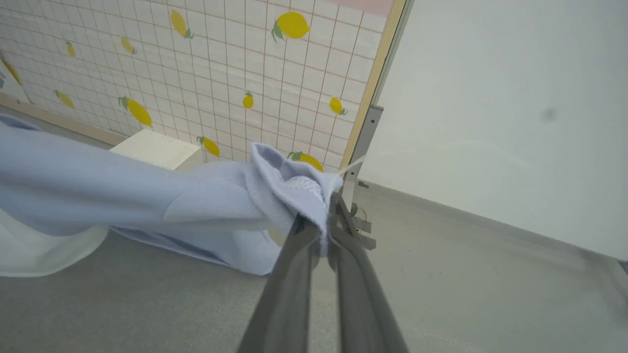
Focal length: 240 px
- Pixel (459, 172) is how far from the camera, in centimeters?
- 83.6 centimeters.
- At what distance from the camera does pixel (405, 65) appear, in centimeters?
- 67.7 centimeters.
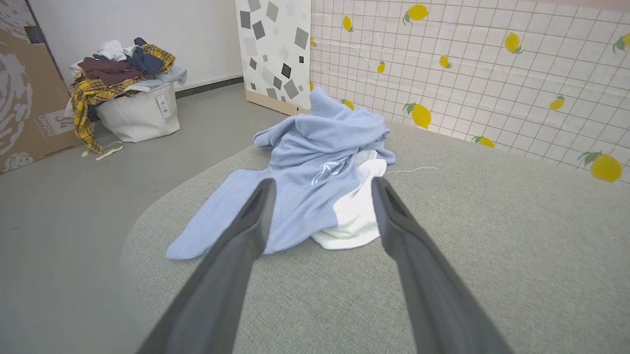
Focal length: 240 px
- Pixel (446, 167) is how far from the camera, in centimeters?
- 36.0 centimeters.
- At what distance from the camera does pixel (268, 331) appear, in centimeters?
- 19.5 centimeters.
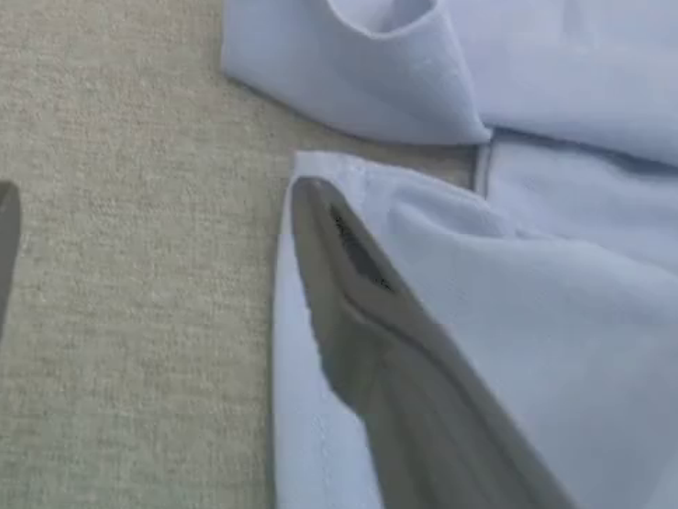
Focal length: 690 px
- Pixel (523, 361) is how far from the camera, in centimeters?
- 16.7 centimeters.
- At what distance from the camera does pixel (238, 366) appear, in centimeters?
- 15.6 centimeters.
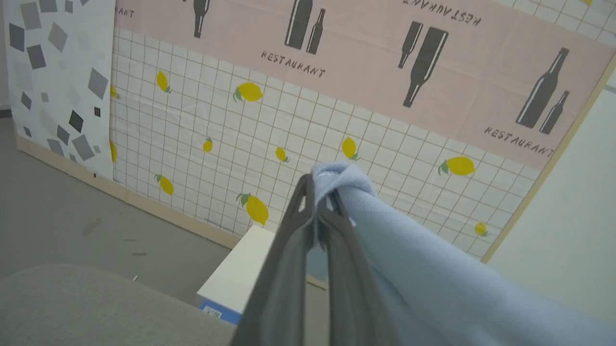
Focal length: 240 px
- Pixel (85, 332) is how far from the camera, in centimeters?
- 22.2 centimeters.
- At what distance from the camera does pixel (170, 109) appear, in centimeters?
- 72.2 centimeters.
